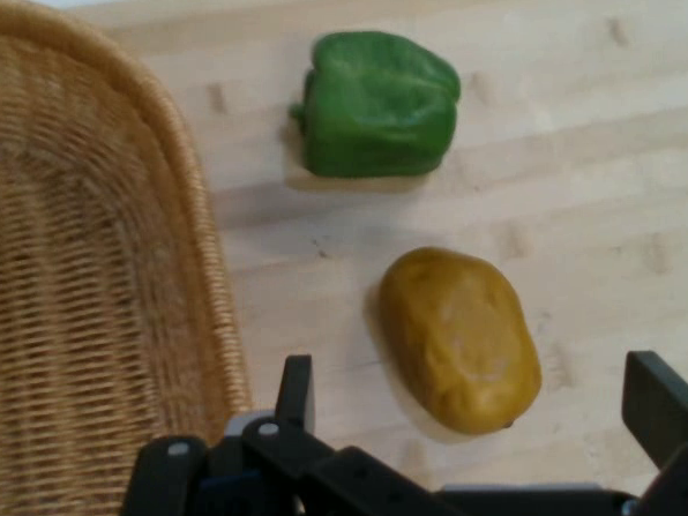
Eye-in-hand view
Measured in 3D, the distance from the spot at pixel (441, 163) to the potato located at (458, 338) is 13 centimeters.
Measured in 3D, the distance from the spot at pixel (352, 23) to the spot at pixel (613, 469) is 30 centimeters.
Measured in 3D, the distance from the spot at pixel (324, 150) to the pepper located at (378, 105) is 4 centimeters.
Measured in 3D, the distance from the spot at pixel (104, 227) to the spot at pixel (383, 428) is 18 centimeters.
